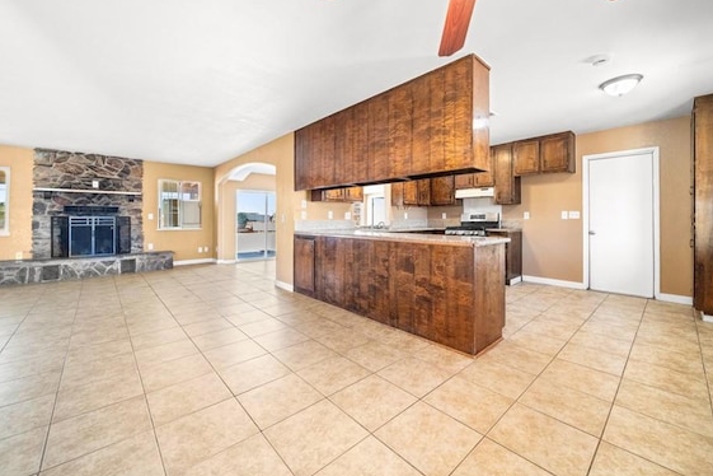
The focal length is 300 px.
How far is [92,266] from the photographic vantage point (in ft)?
19.9

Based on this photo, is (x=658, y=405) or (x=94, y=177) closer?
(x=658, y=405)

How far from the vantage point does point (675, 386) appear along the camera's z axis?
2017 mm

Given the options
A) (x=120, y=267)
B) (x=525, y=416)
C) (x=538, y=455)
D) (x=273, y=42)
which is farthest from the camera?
(x=120, y=267)

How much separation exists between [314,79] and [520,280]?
4671 millimetres

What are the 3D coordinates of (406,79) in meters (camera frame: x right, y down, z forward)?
(0.50, -1.57, 2.89)

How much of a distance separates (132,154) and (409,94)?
6.32m

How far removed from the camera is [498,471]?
1.40 meters

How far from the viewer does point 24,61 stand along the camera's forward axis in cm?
265

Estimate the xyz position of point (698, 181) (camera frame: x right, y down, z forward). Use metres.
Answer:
(3.74, -0.62, 3.14)

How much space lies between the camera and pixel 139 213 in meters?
7.07

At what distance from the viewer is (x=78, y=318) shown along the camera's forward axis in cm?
357

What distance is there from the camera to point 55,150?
6.04 metres

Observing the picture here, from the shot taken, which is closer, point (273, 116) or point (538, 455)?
point (538, 455)

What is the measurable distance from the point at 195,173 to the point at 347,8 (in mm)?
7137

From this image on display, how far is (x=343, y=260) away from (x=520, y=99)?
2.79 m

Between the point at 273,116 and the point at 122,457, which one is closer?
the point at 122,457

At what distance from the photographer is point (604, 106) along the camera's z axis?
3469mm

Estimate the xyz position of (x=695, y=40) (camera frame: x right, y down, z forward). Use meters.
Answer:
(2.60, -1.51, 2.16)

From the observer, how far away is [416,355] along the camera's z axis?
100 inches

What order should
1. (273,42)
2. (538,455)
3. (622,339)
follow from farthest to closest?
(622,339) → (273,42) → (538,455)

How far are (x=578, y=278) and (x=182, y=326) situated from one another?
18.4 feet

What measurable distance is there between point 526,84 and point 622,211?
2.84 m
